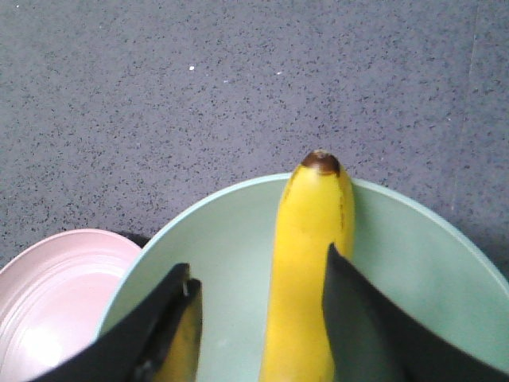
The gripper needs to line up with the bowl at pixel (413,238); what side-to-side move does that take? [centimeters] The lateral shift required before the jaws line up with the bowl at pixel (413,238) is 7.4 centimeters right.
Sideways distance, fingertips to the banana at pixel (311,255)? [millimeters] The lateral offset of the banana at pixel (311,255) from the gripper fingertips is 23 millimeters right.
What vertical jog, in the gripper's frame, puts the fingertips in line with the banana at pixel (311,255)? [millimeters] The up/down offset of the banana at pixel (311,255) from the tool axis, in the gripper's frame, is 23 millimeters down.
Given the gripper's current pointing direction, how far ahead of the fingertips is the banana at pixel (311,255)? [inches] Depth-wise, along the approach, the banana at pixel (311,255) lies in front of the fingers by 2.2 inches.
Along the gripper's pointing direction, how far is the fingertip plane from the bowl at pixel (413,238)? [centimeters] Looking down the gripper's axis, the fingertips are behind the bowl at pixel (413,238) by 7.2 centimeters.
